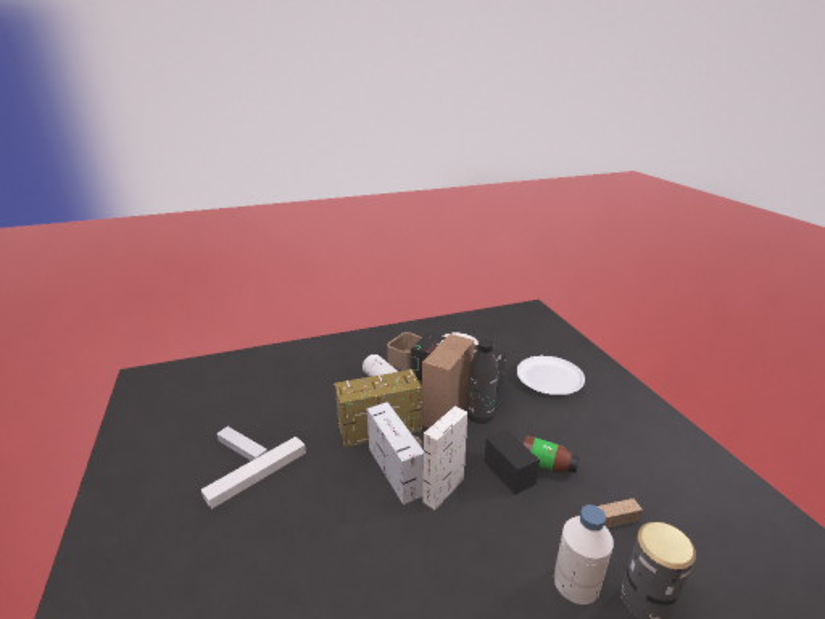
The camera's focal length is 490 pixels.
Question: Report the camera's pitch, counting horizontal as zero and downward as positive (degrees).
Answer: 28

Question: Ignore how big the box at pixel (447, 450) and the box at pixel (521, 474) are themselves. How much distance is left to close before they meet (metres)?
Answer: 0.056

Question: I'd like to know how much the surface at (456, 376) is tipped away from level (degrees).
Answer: 89

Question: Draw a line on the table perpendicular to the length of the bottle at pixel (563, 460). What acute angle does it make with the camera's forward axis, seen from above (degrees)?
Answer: 26

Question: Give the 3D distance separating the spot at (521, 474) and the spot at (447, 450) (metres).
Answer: 0.142

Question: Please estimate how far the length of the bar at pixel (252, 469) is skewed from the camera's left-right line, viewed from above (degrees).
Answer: 44

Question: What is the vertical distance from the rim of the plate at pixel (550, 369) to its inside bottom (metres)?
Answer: 0.013

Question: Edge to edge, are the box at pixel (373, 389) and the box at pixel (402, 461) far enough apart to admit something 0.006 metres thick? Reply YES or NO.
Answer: YES.

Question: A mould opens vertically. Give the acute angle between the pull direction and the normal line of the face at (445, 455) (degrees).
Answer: 90

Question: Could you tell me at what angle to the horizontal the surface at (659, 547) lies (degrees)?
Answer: 1

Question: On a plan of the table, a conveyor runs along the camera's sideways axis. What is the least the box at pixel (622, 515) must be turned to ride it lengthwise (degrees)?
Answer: 13

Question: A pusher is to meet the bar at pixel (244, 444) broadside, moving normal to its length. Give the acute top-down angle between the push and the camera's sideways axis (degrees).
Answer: 56

